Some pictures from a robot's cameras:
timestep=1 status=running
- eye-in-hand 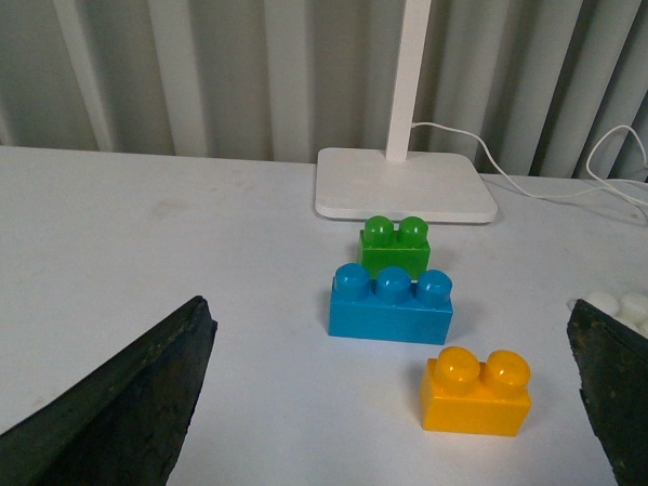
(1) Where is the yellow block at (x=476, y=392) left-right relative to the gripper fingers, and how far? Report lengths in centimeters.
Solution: The lateral shift required before the jaws line up with the yellow block at (x=476, y=392) is 7.2 cm to the right.
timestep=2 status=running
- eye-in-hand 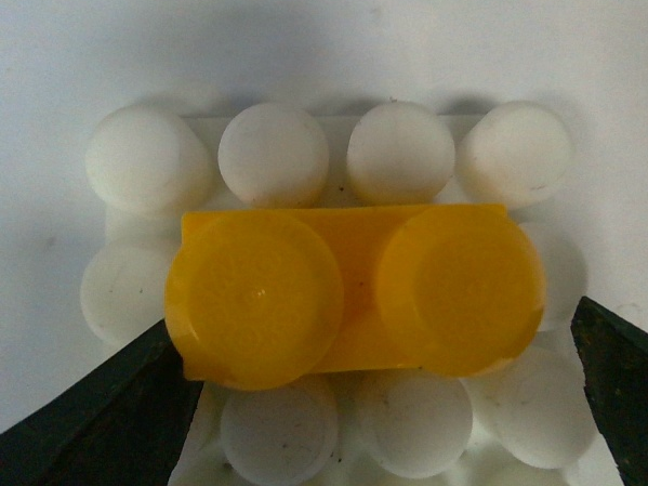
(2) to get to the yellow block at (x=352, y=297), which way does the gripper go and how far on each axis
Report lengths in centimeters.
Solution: Relative to the gripper's fingertips, the yellow block at (x=352, y=297) is positioned 0.9 cm to the left, 1.6 cm up and 1.5 cm back.
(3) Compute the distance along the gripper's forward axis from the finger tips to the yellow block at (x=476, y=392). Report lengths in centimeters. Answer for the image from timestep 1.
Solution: The approach depth from the fingertips to the yellow block at (x=476, y=392) is about 10.4 cm.
